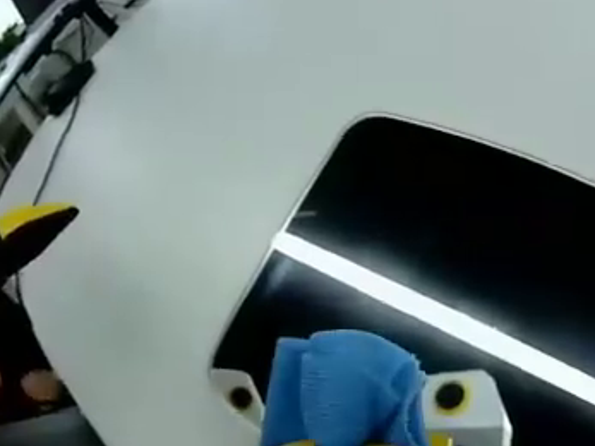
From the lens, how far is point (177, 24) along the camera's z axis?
392 millimetres

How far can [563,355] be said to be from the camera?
100mm

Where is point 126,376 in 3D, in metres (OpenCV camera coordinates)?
(-0.102, 0.085, 0.180)

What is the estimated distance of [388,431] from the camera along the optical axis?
3.76 inches

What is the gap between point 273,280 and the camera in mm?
163

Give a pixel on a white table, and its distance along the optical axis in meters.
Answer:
(270, 69), 0.250 meters

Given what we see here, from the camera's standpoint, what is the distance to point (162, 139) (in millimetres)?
265

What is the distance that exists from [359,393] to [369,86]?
0.171m

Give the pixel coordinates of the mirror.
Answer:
(559, 292)

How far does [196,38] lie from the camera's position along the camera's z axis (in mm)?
339

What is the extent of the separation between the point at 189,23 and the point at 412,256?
391 mm

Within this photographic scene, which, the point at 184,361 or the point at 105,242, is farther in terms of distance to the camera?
the point at 105,242

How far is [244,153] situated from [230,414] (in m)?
0.147

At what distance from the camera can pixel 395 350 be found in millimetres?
111

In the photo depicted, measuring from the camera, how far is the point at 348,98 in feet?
0.670

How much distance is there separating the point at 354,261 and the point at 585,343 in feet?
0.335

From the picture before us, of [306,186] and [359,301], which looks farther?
[306,186]

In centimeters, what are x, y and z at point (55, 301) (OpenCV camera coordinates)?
(-20.0, 5.5, 24.4)

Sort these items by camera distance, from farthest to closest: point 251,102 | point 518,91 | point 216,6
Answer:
1. point 216,6
2. point 251,102
3. point 518,91

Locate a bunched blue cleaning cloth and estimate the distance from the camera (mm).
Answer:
(342, 386), 101 mm
